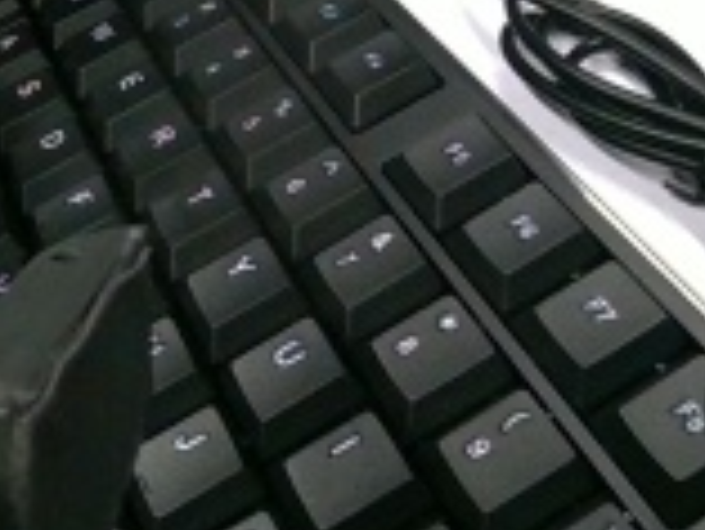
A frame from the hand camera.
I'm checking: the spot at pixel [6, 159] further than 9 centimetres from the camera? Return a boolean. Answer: true
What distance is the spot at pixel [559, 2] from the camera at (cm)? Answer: 19.2 centimetres
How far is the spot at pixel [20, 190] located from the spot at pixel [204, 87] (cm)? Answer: 4.0 centimetres
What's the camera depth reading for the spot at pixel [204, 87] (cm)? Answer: 18.5 centimetres
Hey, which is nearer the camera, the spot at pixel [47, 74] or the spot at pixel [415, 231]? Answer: the spot at pixel [415, 231]
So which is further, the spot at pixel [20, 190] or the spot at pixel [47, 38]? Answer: the spot at pixel [47, 38]
